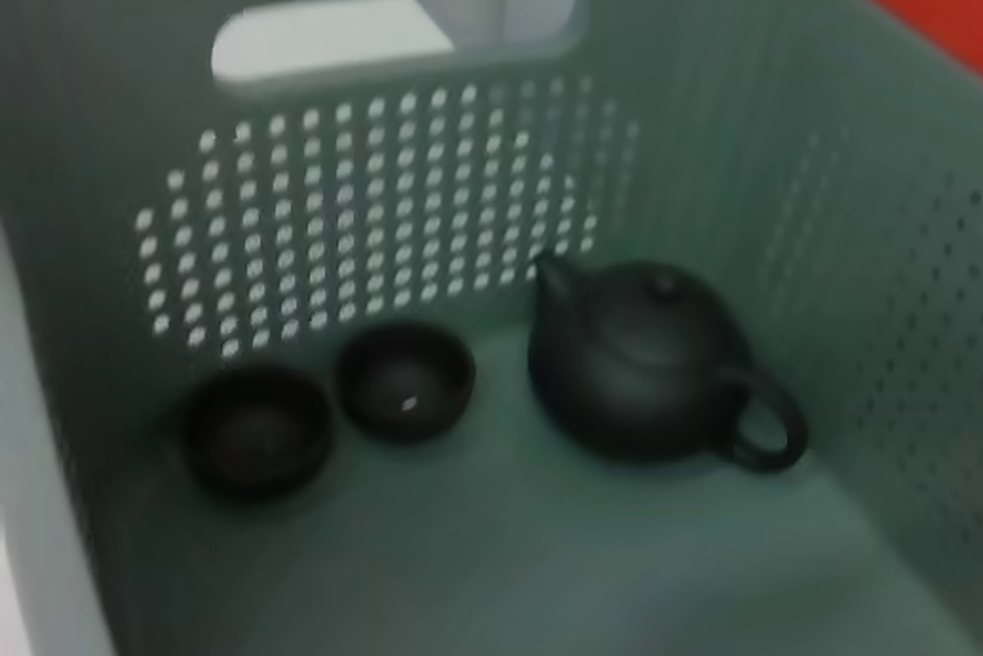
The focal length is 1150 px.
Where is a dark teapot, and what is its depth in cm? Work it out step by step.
Position in the image: (639, 362)
Opposite edges: (529, 351), (762, 371)
Apparent size = sqrt((762 - 529)**2 + (371 - 351)**2) = 234 px
Actual size ~ 8.3 cm
Depth = focal length * actual size / apparent size = 1150 * 8.3 / 234 = 40.8 cm
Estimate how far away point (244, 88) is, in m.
0.313
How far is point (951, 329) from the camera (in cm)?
35.6
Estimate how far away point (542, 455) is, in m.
0.405
